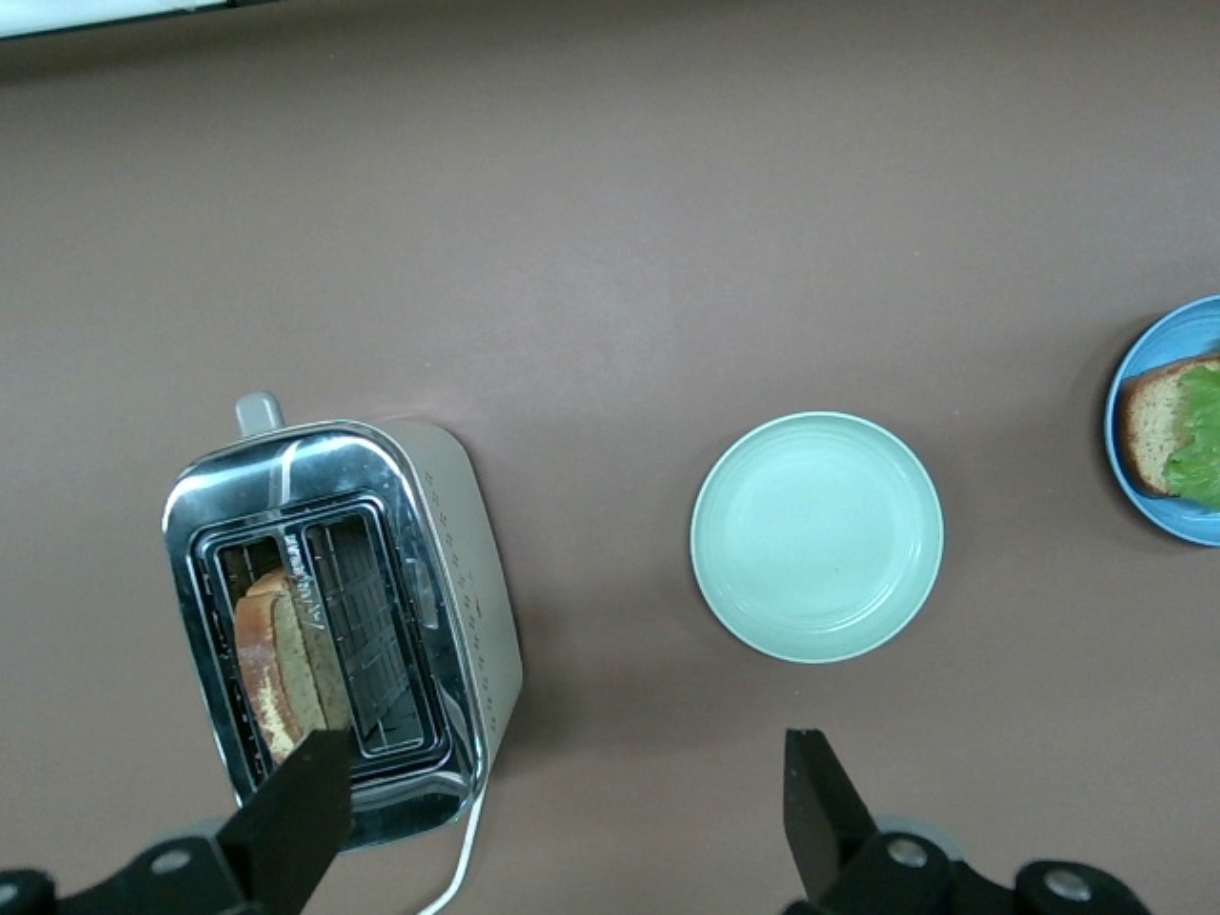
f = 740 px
Question: Which half of the photo, left or right, would you crop off to keep the toaster?
A) right
B) left
Answer: A

Question: After the wrist spins the camera 180 degrees about its viewing axis, where does the toaster appear, left or right?
A) right
B) left
Answer: A

Question: Would cropping away the right half of this picture keep the mint-green plate at (814,525) in view?
A) no
B) yes
Answer: A

